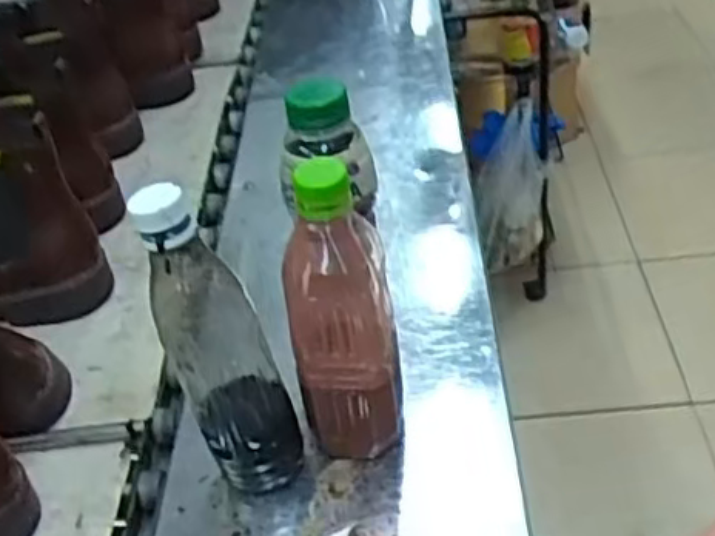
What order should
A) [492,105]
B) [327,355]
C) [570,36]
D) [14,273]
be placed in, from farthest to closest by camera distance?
[492,105]
[570,36]
[14,273]
[327,355]

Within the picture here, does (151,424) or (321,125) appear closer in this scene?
(321,125)

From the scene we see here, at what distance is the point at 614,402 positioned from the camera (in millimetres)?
1547

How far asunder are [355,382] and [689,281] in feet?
4.456

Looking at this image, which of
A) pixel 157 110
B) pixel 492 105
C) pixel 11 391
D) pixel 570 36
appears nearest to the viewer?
pixel 11 391

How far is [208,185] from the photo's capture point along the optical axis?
0.949 metres

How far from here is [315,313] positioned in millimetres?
516

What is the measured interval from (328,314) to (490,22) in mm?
1030

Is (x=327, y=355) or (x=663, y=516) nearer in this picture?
(x=327, y=355)

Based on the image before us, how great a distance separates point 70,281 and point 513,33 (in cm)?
92.1

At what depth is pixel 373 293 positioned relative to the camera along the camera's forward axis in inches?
20.37

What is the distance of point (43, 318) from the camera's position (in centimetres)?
78.4

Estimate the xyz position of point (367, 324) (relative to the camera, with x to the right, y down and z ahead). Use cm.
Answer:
(0.6, 3.2, 51.0)

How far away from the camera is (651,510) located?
1.511 meters

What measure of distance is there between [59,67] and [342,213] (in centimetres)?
41.3

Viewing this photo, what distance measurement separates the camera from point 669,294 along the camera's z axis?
172.5 centimetres

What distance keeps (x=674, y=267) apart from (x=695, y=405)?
0.347 meters

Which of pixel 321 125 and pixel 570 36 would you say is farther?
pixel 570 36

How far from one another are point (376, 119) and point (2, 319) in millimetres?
399

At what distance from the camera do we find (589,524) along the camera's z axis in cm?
151.4

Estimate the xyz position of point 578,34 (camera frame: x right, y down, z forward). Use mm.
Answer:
(348, -367, 1410)

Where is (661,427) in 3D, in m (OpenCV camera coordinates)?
(0.516, 0.271, 1.517)

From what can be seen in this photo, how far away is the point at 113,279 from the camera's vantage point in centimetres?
78.9
